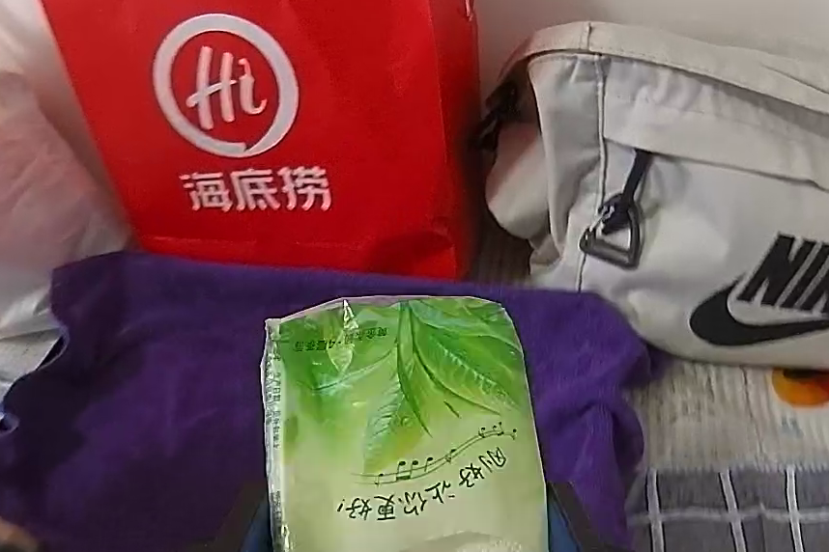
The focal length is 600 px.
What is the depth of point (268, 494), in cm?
10.8
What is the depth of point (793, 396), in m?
0.30
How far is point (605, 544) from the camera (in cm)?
9.1
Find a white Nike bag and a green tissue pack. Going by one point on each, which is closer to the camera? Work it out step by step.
White Nike bag: at (791, 209), depth: about 24.8 cm
Green tissue pack: at (405, 462), depth: about 10.9 cm
Comparison: 10.9 < 24.8
Answer: green tissue pack
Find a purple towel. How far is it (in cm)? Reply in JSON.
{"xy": [120, 454], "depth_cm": 31.1}
